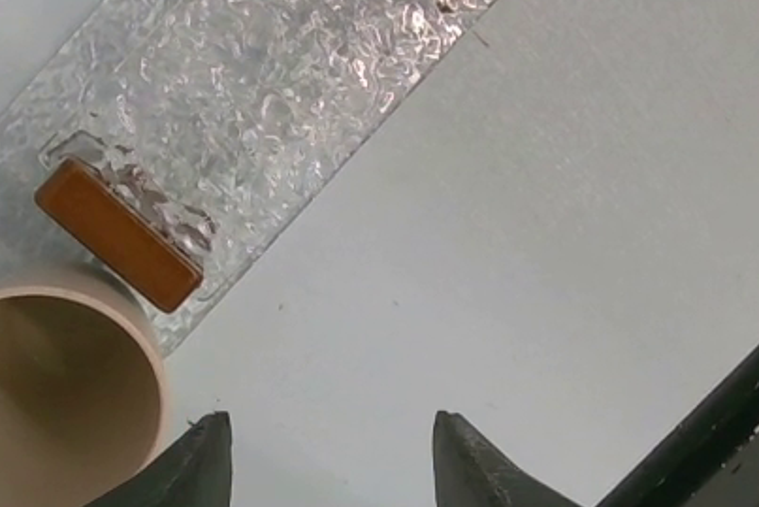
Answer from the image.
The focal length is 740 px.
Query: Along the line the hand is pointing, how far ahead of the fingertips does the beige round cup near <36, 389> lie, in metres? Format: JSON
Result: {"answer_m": 0.09}
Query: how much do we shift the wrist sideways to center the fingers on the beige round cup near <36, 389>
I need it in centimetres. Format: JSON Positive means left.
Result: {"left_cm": 12}
